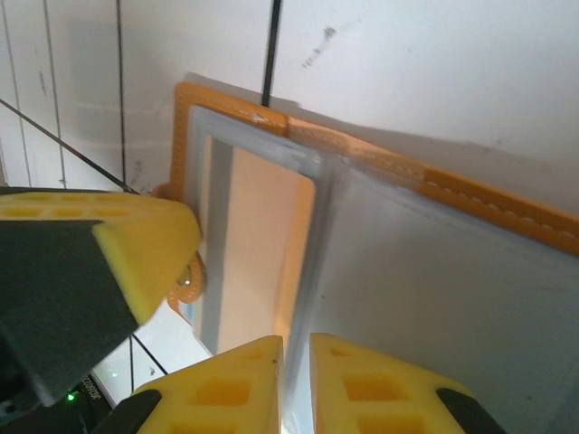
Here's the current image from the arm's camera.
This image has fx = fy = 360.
Which of the surface at column 471, row 382 and the surface at column 246, row 140 is at the greater distance from the camera?
The surface at column 246, row 140.

Could you figure out which of the surface at column 169, row 109 and the surface at column 104, row 48 is farther away?
The surface at column 104, row 48.

Quick check: how far is the surface at column 246, row 140 from the surface at column 104, row 48?
0.119 m.

Does the surface at column 545, row 261 sit beyond the 0.03 m mark from the camera? Reply YES or NO.
YES.

closer to camera: the surface at column 178, row 260 or the surface at column 441, row 75?
The surface at column 441, row 75.

